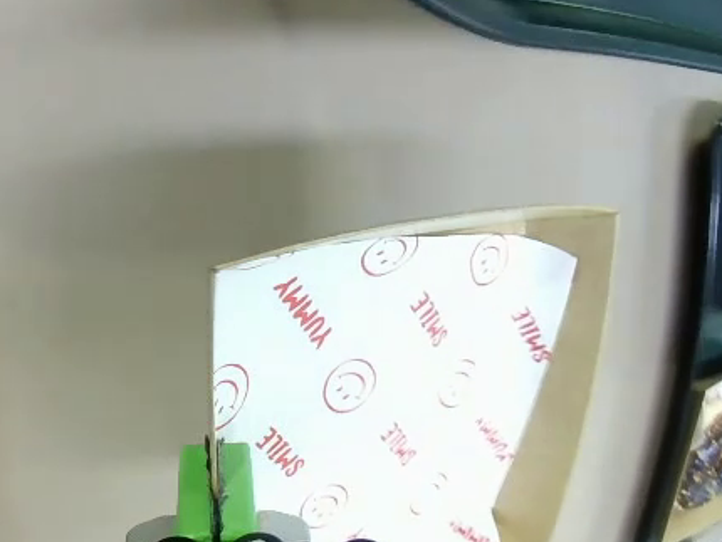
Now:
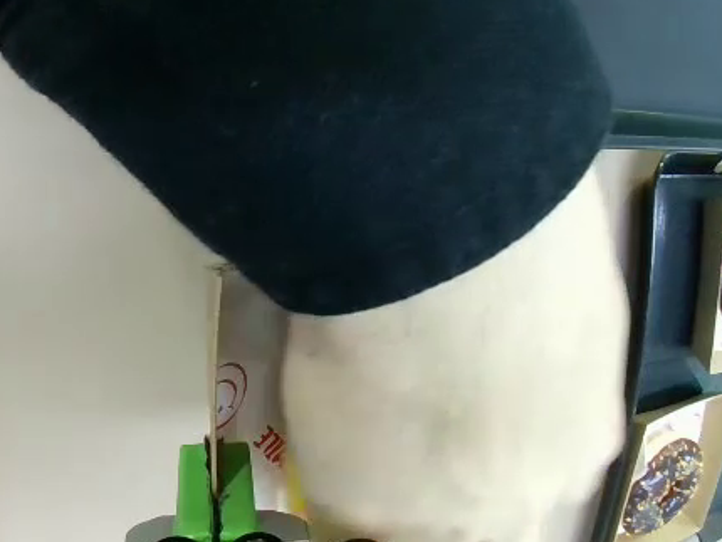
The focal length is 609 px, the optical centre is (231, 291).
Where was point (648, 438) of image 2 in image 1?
[706, 406]
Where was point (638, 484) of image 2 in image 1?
[695, 453]
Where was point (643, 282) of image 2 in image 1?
[700, 243]
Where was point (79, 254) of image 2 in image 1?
[127, 195]
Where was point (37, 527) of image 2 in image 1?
[68, 521]
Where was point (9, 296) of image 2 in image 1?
[41, 245]
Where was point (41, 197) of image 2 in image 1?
[83, 128]
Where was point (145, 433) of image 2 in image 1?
[197, 407]
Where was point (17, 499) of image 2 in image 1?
[45, 488]
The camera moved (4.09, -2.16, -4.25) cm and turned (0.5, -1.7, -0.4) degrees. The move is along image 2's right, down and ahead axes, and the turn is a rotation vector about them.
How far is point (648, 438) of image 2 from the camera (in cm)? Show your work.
Match in image 1: (706, 406)
Lens distortion: too large to triangulate
Depth by eye ≈ 36.5 cm
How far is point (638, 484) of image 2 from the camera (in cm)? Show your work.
Match in image 1: (695, 453)
Lens distortion: too large to triangulate
Depth by eye ≈ 37.5 cm
